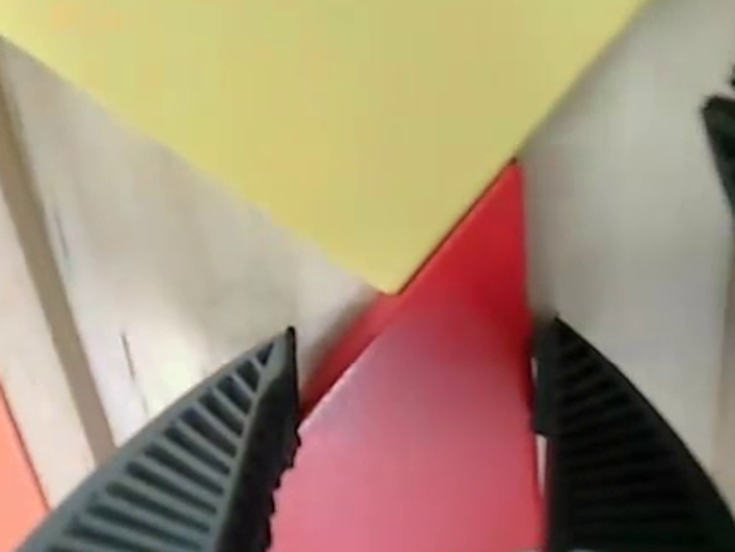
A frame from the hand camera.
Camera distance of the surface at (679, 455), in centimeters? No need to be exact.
approx. 9 cm
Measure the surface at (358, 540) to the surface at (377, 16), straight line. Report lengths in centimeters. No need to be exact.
approx. 9 cm
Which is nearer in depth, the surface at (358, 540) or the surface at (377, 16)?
the surface at (377, 16)
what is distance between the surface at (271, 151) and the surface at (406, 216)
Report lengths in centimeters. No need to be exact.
approx. 2 cm
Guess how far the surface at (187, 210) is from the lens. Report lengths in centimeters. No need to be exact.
approx. 12 cm
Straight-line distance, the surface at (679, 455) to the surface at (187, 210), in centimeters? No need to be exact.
approx. 8 cm
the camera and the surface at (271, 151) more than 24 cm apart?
nope
